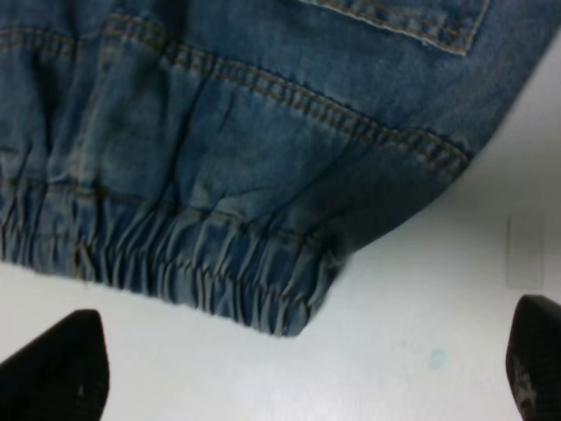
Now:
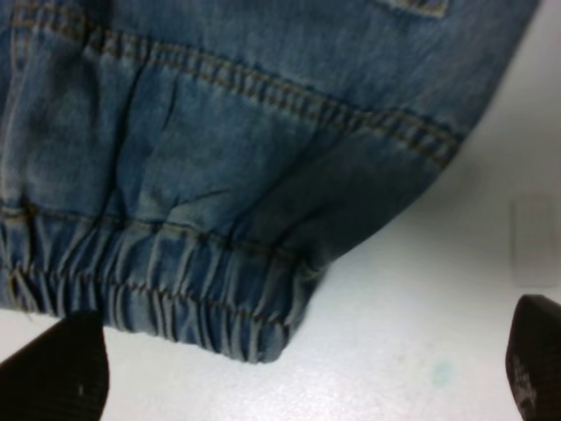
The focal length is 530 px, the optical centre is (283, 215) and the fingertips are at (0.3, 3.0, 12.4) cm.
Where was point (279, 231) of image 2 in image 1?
[310, 224]
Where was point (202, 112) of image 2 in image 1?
[254, 120]
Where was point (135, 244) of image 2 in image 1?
[185, 228]
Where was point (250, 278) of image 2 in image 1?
[282, 262]
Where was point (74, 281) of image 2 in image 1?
[130, 256]
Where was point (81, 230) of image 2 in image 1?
[141, 212]
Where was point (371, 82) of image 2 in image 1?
[399, 105]
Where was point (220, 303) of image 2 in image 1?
[253, 283]
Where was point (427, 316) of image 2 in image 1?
[429, 307]
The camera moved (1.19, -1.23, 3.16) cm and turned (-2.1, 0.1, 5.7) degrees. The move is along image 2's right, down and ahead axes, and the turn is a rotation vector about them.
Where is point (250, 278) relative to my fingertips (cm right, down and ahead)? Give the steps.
Match in image 1: (282, 262)
Lens distortion: small
With the camera's turn undone = (282, 262) rotated by (2.1, -0.1, -5.7) degrees = (285, 242)
Disparity in y = 242 - 278 = -36 px
Pixels from centre = 242 - 215 = 27 px
Depth = (focal length * move down - pixels from centre * move ahead) / disparity = (530 * (-1.23) - 27 * 3.16) / (-36) = (-651.9 - 85.32) / (-36) = -737.22 / (-36) = 20.5 cm
Right of the camera = (x - centre x) * depth / focal length = (250 - 283) * 20.5 / 530 = -1.3 cm
Down from the camera = (y - centre y) * depth / focal length = (278 - 215) * 20.5 / 530 = 2.4 cm
From the fingertips = (right, down, depth) - fingertips = (-1.3, 2.4, 20.5) - (0.3, 3.0, 12.4) = (-1.6, -0.6, 8.1) cm
Between the fingers? no
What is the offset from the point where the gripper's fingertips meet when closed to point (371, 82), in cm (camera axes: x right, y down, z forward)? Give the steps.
Match in image 1: (399, 105)
Lens distortion: small
With the camera's turn undone = (399, 105) rotated by (2.1, -0.1, -5.7) degrees = (386, 74)
Disparity in x = 386 - 371 = 15 px
Pixels from centre = 386 - 283 = 103 px
Depth = (focal length * move right - pixels from centre * move ahead) / disparity = (530 * 1.19 - 103 * 3.16) / 15 = (630.7 - 325.48) / 15 = 305.22 / 15 = 20.3 cm
Right of the camera = (x - centre x) * depth / focal length = (371 - 283) * 20.3 / 530 = 3.4 cm
Down from the camera = (y - centre y) * depth / focal length = (82 - 215) * 20.3 / 530 = -5.1 cm
From the fingertips = (right, down, depth) - fingertips = (3.4, -5.1, 20.3) - (0.3, 3.0, 12.4) = (3.1, -8.1, 7.9) cm
Between the fingers? no
